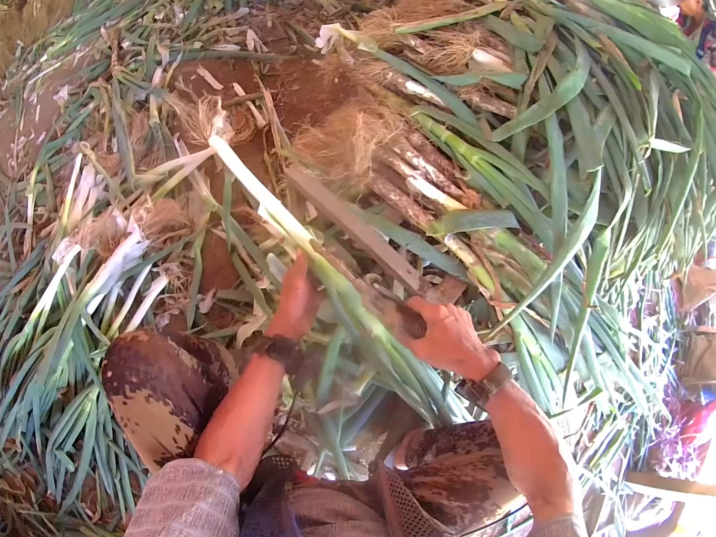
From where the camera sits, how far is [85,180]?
0.628m

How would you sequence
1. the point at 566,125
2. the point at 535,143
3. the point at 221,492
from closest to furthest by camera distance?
the point at 221,492
the point at 566,125
the point at 535,143

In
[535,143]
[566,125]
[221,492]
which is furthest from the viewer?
[535,143]

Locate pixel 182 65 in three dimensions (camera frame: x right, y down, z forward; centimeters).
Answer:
(-60.4, -72.8, 85.1)

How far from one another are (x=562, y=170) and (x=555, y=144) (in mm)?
42

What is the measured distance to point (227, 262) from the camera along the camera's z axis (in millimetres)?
834

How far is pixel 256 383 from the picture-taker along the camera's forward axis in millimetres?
396

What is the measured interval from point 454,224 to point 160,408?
49.2cm

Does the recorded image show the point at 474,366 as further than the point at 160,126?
No

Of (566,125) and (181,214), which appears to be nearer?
(566,125)

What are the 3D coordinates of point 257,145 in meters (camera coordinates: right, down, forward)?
(-0.296, -0.371, 0.890)

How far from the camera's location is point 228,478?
0.271m

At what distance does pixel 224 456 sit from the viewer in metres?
0.317

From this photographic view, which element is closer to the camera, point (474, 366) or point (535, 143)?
point (474, 366)

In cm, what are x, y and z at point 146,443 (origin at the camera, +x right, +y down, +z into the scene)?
(-24.9, 20.6, 28.0)

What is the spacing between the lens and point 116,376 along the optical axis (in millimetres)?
268

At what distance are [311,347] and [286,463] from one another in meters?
0.398

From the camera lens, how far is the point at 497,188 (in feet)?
1.689

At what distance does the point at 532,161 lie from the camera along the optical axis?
54.2 cm

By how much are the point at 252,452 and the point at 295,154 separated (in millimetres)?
487

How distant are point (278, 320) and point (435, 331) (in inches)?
8.89

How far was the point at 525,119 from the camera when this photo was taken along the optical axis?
43.6 cm

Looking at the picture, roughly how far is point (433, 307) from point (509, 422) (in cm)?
19.0
